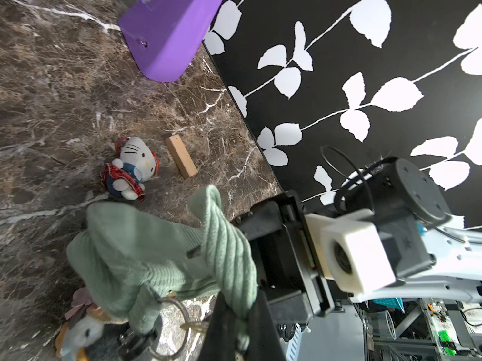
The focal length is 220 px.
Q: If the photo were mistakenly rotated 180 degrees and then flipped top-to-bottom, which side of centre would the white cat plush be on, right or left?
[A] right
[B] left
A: [A] right
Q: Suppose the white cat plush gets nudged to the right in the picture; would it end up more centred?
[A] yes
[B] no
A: [A] yes
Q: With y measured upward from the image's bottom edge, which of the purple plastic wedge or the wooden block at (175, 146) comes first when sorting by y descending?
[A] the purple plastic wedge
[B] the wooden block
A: [A] the purple plastic wedge
